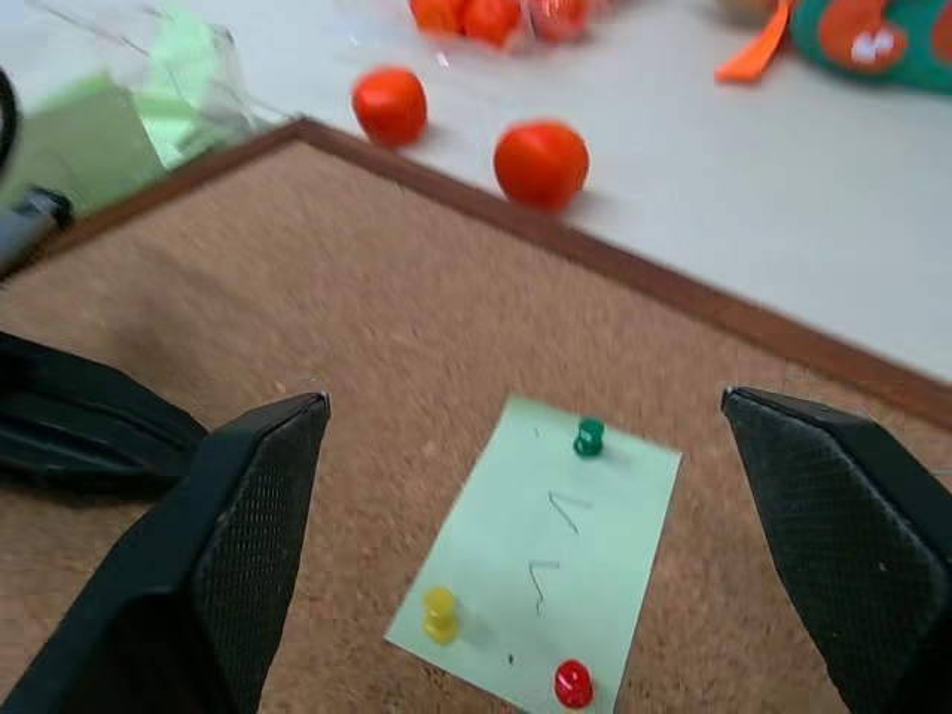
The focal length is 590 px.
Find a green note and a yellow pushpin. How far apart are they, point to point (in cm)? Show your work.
Green note: at (543, 513), depth ≈ 15.0 cm
Yellow pushpin: at (441, 625), depth ≈ 12.9 cm
Difference in the image plane ≈ 3.2 cm
Depth difference = 15.0 − 12.9 = 2.1 cm
Total distance = √(difference in the image plane² + depth difference²) = √(3.2² + 2.1²) = 3.8 cm
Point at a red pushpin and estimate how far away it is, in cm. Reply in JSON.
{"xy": [573, 680], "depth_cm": 12.1}
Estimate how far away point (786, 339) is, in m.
0.188
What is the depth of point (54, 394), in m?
0.149
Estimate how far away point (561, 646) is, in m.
0.127
